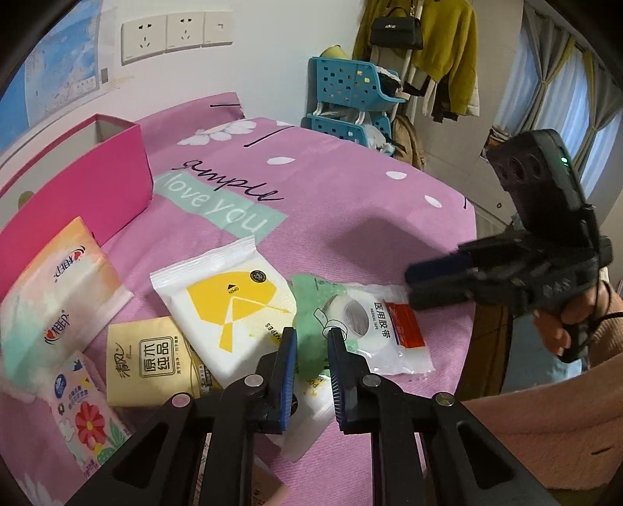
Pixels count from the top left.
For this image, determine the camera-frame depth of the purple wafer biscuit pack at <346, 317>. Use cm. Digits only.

not in the image

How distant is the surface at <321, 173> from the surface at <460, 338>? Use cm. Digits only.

23.6

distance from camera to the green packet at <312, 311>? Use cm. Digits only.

14.1

